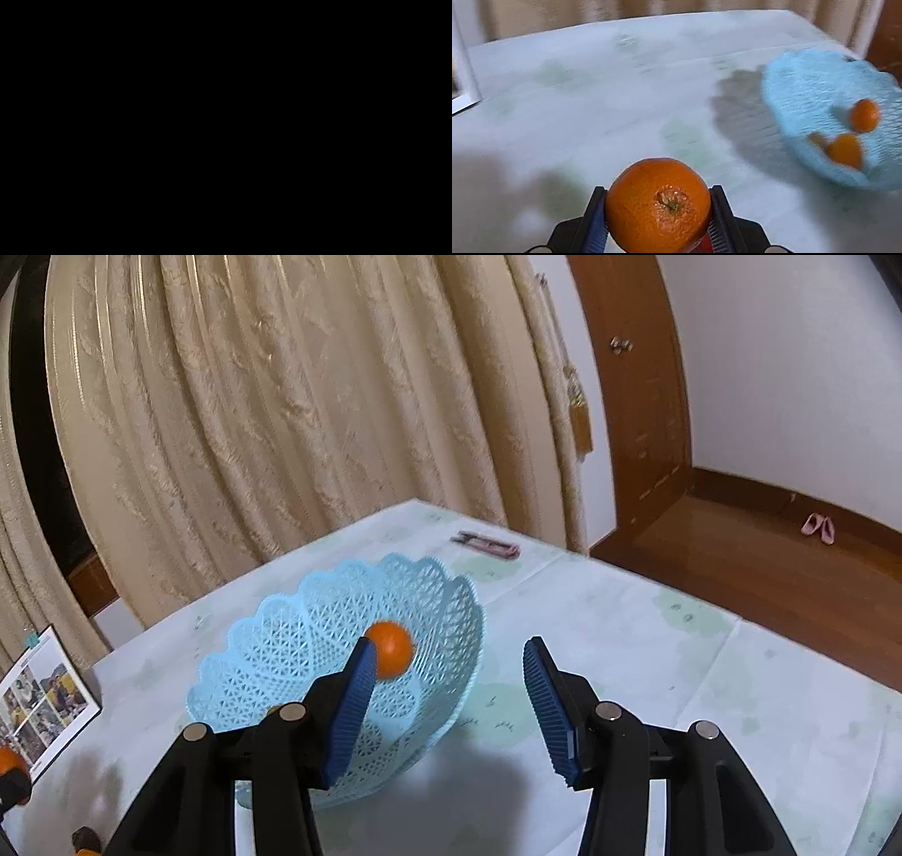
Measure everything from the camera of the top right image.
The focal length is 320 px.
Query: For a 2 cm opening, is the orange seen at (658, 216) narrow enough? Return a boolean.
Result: False
